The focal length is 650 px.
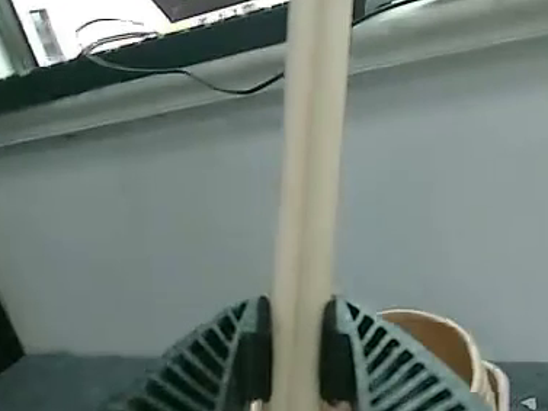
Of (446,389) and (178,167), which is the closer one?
(446,389)

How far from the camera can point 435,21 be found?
40.5 centimetres

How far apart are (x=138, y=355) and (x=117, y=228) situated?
155 mm

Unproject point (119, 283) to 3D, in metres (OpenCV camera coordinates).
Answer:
(-0.160, 0.082, 0.712)

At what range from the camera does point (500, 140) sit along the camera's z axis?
0.44 m

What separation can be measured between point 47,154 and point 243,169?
23.6 cm

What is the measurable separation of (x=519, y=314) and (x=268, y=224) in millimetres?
222

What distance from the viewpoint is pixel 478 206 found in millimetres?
464

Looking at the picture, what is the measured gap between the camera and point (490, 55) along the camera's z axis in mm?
416

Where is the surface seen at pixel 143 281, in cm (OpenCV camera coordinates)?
(-13.2, 7.7, 69.1)

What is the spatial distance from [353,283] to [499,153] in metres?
0.17

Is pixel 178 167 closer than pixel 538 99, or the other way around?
pixel 538 99

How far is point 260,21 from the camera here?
48.5cm

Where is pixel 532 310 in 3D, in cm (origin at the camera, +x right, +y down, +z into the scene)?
(19.1, 7.8, 47.2)

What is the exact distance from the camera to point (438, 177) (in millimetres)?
472

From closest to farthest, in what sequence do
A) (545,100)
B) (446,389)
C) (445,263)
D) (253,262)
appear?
(446,389)
(545,100)
(445,263)
(253,262)

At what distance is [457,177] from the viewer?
0.46 meters

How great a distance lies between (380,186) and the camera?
0.50 metres

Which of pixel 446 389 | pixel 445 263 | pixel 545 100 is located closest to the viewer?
pixel 446 389

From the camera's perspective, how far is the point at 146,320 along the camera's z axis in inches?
28.09

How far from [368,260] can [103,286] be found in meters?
0.33

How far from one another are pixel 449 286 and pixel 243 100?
22.2cm
